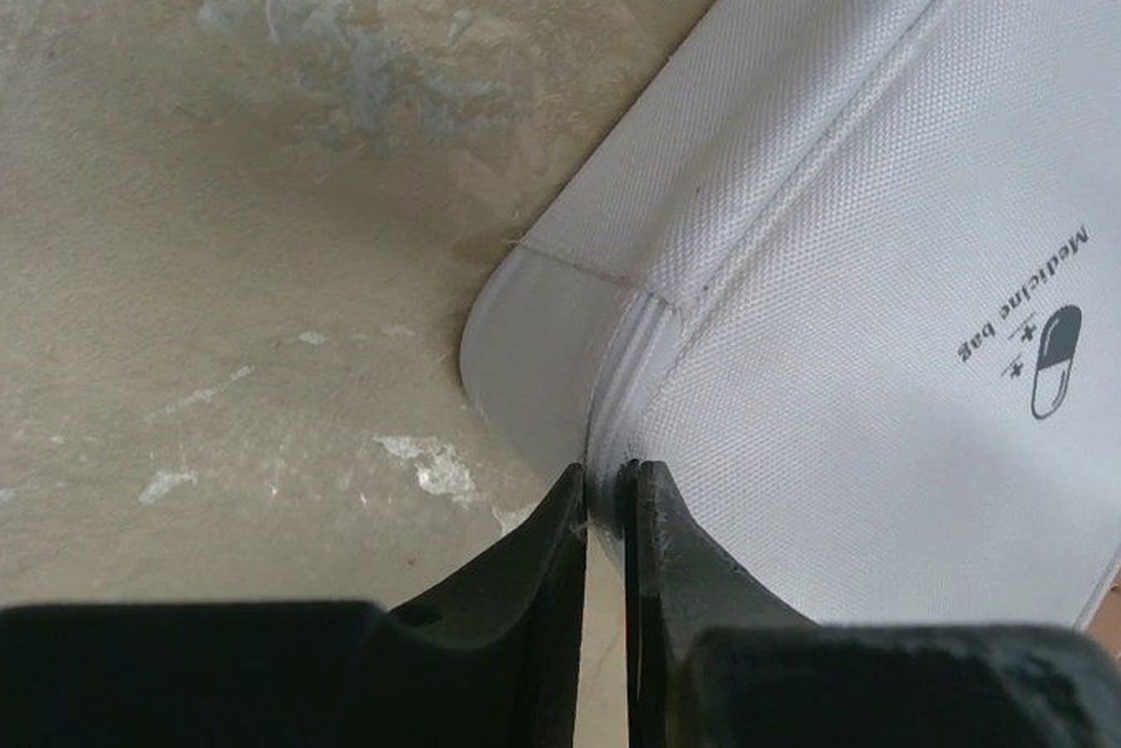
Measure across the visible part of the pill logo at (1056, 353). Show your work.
Actual span ~ 3.9 cm
Endpoints: (1041, 420), (1067, 306)
Span in pixels = sqrt((1067 - 1041)**2 + (420 - 306)**2) = 117 px
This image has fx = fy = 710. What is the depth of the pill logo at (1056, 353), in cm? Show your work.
Distance = focal length * actual span / span in pixels = 710 * 3.9 / 117 = 23.7 cm
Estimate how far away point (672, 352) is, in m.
0.14
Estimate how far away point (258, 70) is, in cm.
16.5
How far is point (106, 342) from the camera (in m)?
0.17
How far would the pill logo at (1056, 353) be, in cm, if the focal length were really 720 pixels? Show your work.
Distance = focal length * actual span / span in pixels = 720 * 3.9 / 117 = 24.0 cm
